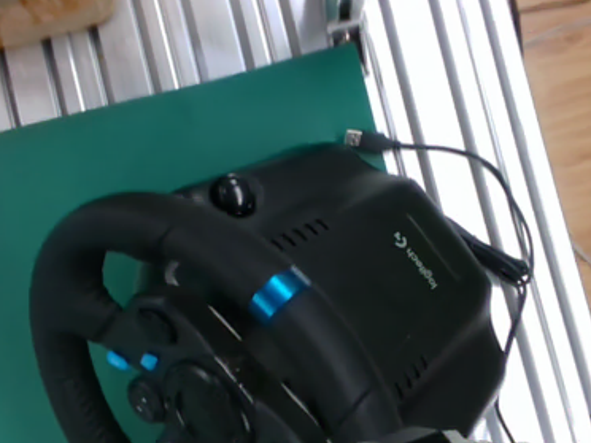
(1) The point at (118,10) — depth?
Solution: The point at (118,10) sits about 60.6 centimetres away.
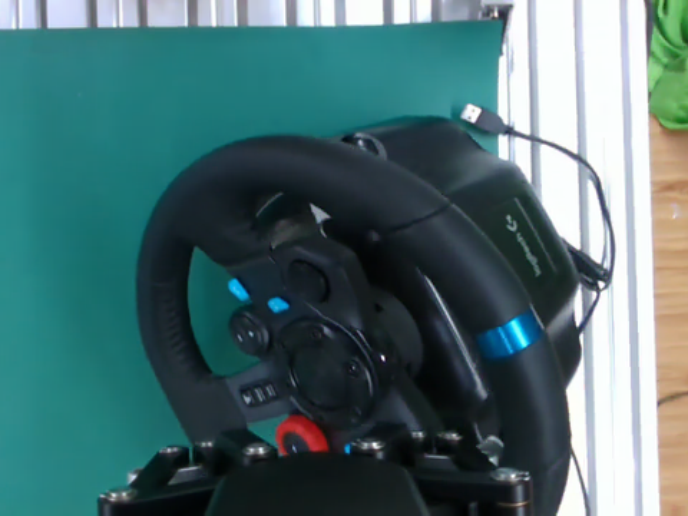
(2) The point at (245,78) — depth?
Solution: The point at (245,78) sits about 52.5 centimetres away.
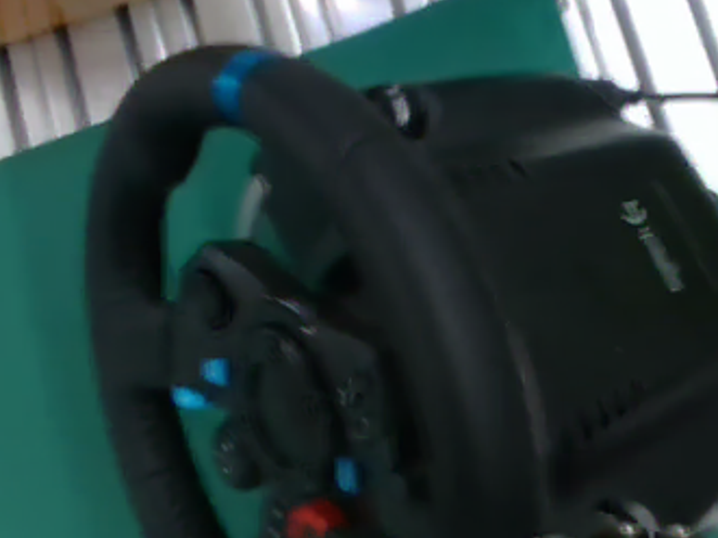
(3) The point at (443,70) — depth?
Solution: The point at (443,70) sits about 54.3 centimetres away.
